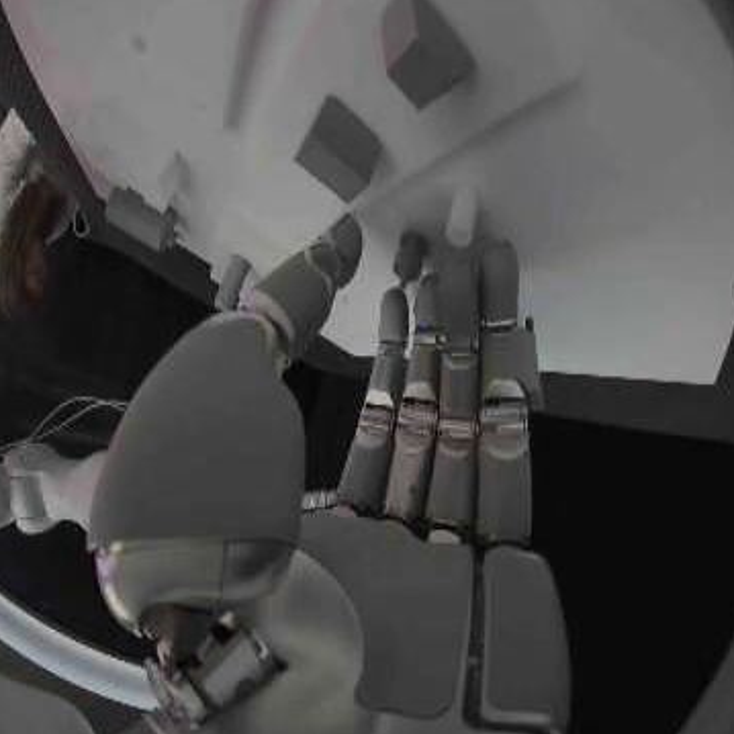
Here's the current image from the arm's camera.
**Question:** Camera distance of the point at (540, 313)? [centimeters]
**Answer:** 13.2

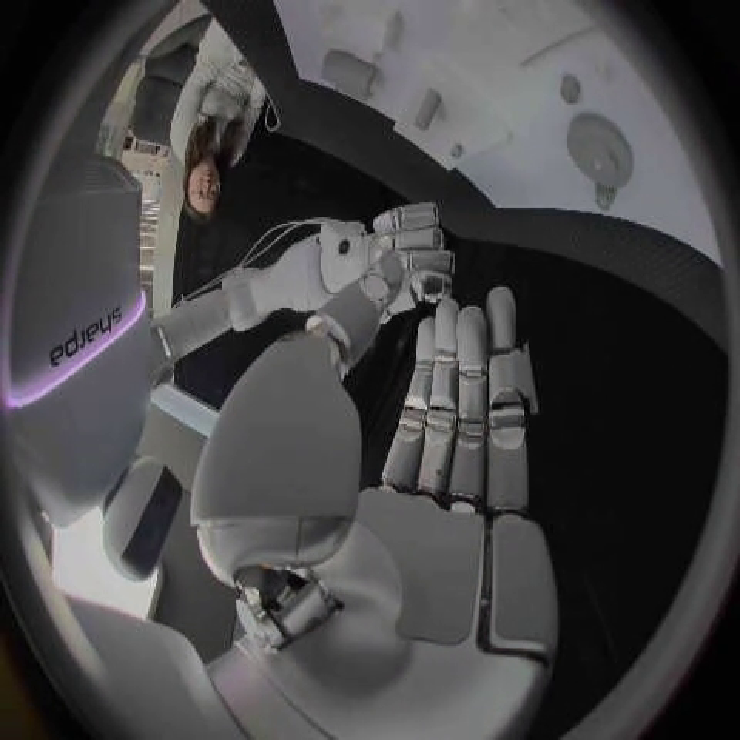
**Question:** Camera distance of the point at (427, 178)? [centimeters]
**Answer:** 36.7

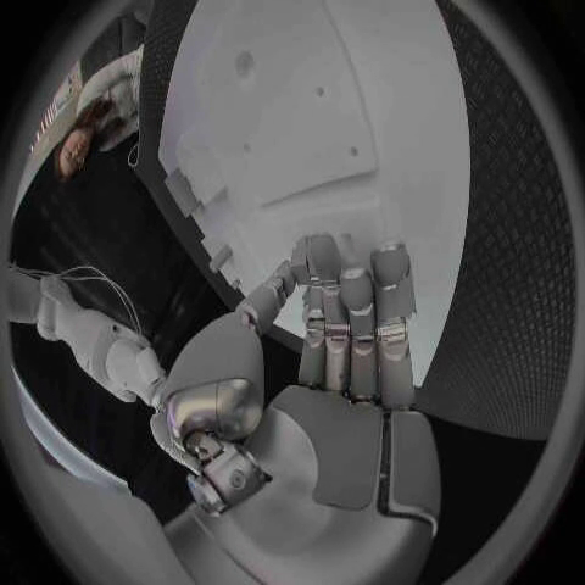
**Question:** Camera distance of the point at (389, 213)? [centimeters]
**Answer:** 8.8

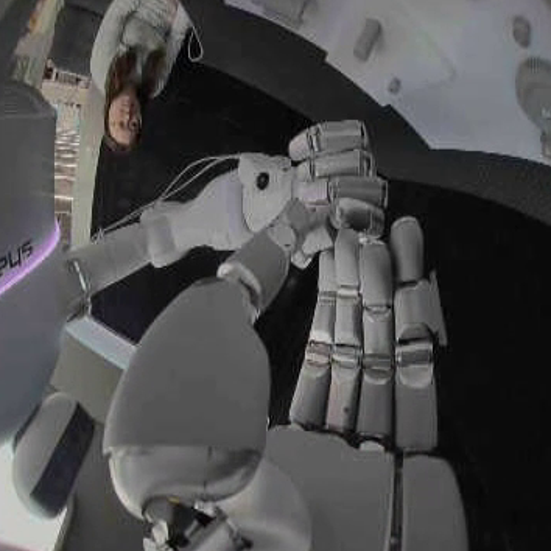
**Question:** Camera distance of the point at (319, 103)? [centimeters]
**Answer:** 42.9

